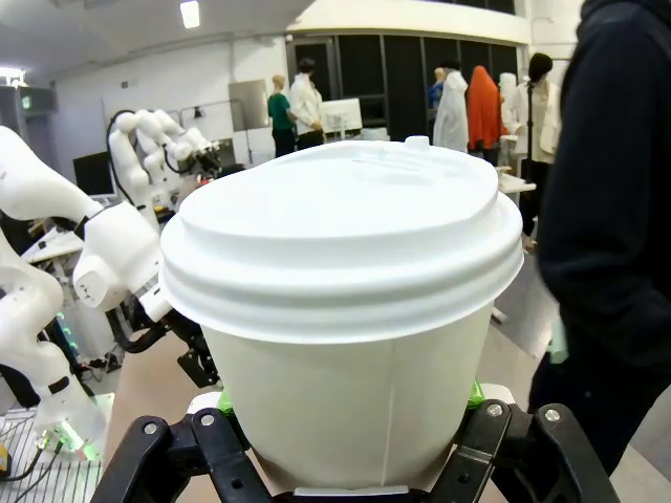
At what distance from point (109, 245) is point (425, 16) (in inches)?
282.52

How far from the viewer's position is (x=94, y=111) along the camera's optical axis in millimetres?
4858

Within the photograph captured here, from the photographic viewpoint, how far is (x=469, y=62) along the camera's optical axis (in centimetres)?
651.9

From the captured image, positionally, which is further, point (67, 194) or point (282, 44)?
point (282, 44)

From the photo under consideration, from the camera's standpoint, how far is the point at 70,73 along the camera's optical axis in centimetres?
448.3

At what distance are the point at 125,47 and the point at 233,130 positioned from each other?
2.22m

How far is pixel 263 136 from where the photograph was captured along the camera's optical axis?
19.004 feet

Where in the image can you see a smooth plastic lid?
[341, 220]

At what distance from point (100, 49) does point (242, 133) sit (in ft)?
8.72

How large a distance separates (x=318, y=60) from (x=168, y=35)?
2.53 metres

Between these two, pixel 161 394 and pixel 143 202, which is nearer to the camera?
pixel 161 394

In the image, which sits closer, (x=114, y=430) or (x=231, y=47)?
(x=114, y=430)

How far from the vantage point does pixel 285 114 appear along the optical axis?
4.34 meters

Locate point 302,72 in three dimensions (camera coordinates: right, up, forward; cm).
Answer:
(-36.5, 208.3, 388.7)

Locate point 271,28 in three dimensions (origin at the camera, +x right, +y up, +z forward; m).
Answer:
(-1.016, 3.658, 5.211)

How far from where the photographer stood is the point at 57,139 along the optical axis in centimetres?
468.0

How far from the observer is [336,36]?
570.4cm

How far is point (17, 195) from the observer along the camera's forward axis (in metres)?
0.46
